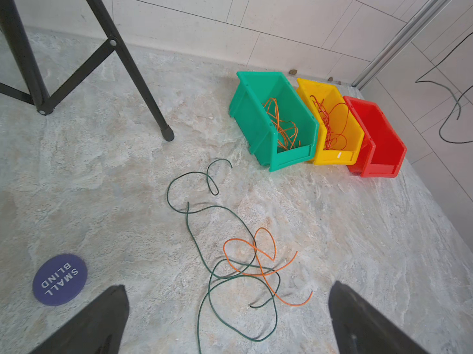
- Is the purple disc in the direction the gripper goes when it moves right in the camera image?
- No
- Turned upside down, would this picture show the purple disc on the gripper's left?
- No
